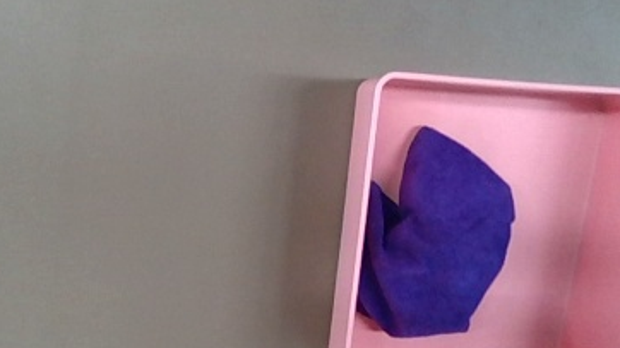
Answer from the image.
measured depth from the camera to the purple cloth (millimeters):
545
